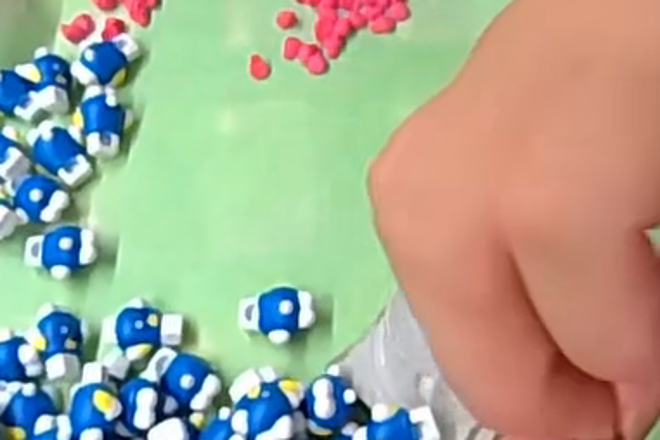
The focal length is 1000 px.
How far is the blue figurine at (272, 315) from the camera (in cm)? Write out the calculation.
Opposite edges: (238, 315), (316, 315)
Actual size ~ 2.2 cm
Apparent size = 316 - 238 = 78 px
Distance from the camera = focal length * actual size / apparent size = 1000 * 2.2 / 78 = 28.2 cm
